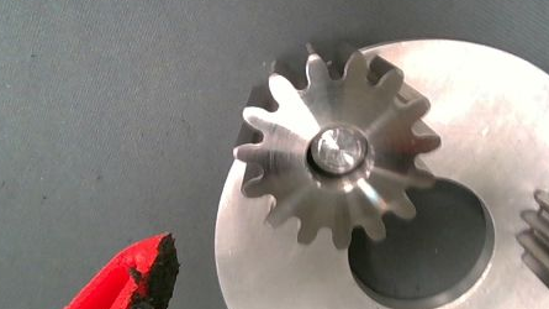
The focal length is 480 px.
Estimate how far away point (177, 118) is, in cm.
15.0
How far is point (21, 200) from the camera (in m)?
0.153
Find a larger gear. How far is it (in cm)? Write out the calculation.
Pixel: (339, 152)
Edge pixels: (323, 227), (354, 53)
Apparent size = √((354 - 323)² + (227 - 53)²) = 177 px
Real size ≈ 4.4 cm
Depth = focal length × real size / apparent size = 480 × 4.4 / 177 = 11.9 cm
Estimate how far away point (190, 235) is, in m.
0.161
